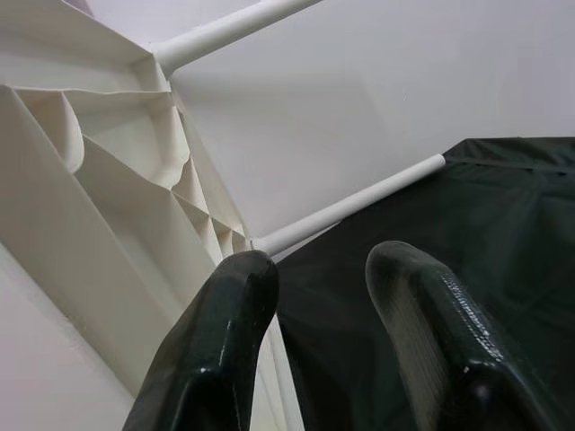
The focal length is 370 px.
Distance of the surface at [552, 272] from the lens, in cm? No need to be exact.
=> 36 cm, roughly.
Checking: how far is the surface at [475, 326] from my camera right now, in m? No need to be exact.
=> 0.06 m or so.
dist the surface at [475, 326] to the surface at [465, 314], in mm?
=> Around 3 mm.
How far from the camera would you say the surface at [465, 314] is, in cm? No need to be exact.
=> The camera is 6 cm from the surface at [465, 314].
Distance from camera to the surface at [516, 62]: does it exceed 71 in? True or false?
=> False
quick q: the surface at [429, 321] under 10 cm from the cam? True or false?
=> True
